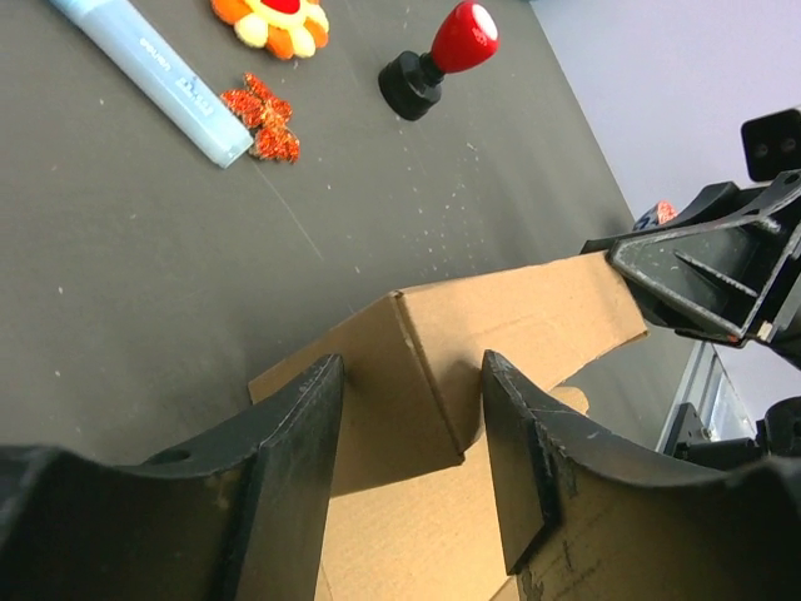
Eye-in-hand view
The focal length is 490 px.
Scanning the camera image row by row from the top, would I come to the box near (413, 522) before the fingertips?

No.

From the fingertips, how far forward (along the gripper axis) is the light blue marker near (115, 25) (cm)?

Roughly 12.0 centimeters.

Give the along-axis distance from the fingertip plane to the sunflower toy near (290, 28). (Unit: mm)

Looks like 195 millimeters.

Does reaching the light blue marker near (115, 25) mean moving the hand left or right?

left

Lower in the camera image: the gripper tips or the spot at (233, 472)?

The spot at (233, 472) is lower in the camera image.

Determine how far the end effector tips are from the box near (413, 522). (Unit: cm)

11.6 centimeters.

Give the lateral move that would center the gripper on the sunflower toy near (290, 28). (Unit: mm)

Just about 65 millimeters left.

